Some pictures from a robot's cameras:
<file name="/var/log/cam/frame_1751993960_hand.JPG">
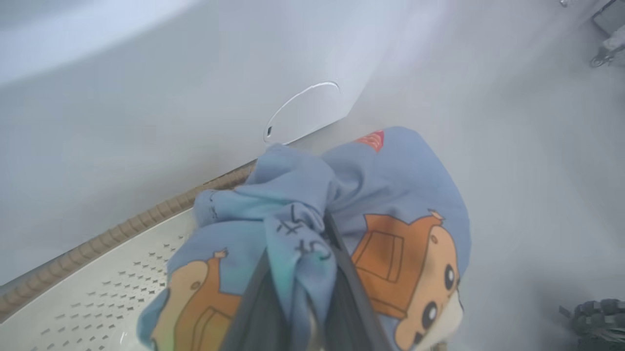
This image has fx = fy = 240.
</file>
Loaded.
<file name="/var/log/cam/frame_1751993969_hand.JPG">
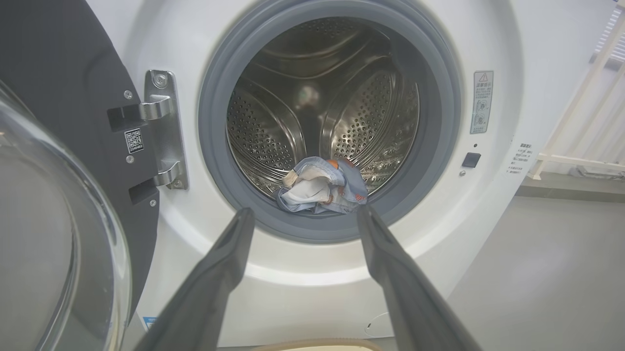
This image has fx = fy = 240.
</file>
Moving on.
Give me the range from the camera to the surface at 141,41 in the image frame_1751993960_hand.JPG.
10.4 centimetres
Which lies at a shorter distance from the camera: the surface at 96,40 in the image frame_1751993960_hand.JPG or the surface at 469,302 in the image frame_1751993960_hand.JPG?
the surface at 96,40 in the image frame_1751993960_hand.JPG
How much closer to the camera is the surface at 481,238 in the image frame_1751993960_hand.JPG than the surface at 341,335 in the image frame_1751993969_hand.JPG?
14.2 centimetres
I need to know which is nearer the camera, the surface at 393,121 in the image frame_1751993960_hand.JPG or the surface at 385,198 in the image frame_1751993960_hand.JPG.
the surface at 385,198 in the image frame_1751993960_hand.JPG
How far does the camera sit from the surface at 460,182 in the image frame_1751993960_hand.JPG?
36.7 centimetres
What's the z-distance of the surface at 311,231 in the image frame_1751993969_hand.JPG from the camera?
34.6 centimetres
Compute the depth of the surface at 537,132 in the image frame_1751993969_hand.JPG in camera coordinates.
29.0 centimetres
